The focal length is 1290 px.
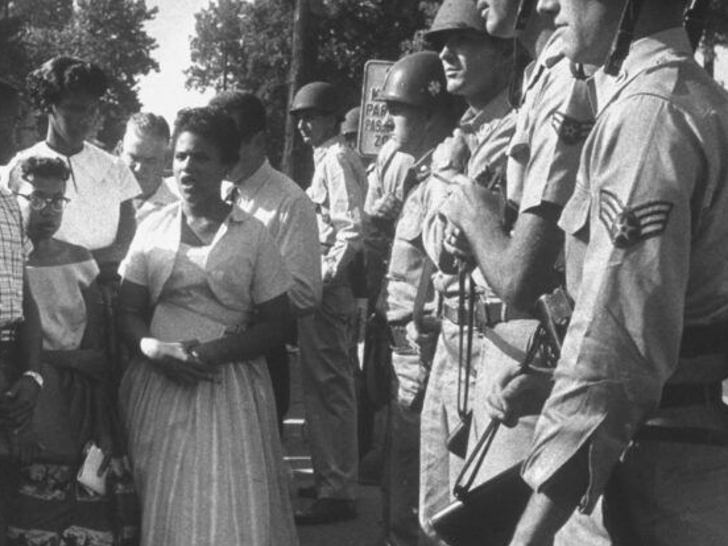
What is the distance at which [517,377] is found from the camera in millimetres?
3001

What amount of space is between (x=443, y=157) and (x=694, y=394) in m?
2.22

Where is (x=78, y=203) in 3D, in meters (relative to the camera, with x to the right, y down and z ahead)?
(-1.33, -0.32, 5.94)

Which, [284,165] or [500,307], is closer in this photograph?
[500,307]

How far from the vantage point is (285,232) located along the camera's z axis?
625 centimetres

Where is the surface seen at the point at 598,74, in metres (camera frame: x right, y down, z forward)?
(0.50, -0.43, 2.80)

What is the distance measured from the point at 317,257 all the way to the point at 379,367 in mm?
631

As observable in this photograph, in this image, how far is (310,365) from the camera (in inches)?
298

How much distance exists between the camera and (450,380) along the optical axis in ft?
13.7

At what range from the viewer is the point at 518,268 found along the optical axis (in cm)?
287

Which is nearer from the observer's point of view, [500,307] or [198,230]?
[500,307]

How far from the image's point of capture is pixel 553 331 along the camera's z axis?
2.76 meters

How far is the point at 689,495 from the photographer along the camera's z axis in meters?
2.56

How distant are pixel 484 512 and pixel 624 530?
28 centimetres

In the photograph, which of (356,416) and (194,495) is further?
(356,416)

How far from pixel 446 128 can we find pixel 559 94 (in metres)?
2.82

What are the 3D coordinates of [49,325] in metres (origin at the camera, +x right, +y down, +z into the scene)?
(-1.27, 0.21, 5.16)

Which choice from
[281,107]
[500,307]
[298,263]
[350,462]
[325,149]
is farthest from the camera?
[281,107]

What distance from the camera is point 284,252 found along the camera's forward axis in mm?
6075

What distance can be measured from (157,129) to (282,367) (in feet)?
9.20

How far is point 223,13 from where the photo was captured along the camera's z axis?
176 feet

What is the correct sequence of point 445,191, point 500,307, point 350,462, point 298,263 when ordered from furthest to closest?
1. point 350,462
2. point 298,263
3. point 445,191
4. point 500,307

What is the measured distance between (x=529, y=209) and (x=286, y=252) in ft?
10.8
